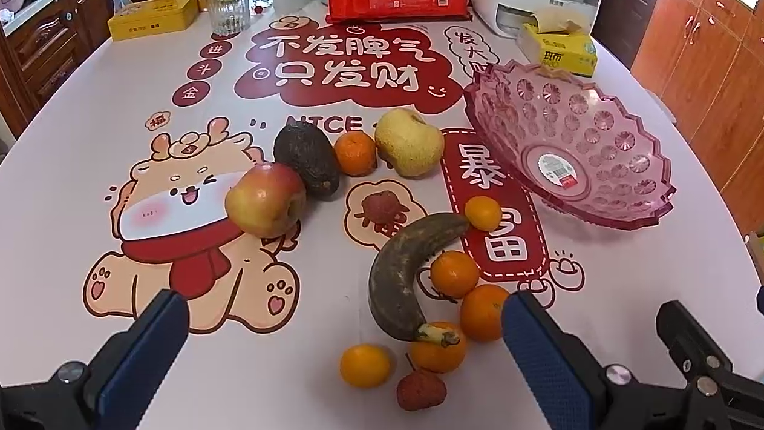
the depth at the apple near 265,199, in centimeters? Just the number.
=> 29.1
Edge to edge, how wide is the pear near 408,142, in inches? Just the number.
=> 2.9
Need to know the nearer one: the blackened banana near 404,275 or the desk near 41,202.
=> blackened banana
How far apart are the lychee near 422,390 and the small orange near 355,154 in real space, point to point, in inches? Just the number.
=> 8.9
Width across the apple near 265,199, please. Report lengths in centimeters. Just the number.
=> 6.1
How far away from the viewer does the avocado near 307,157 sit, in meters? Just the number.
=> 0.337
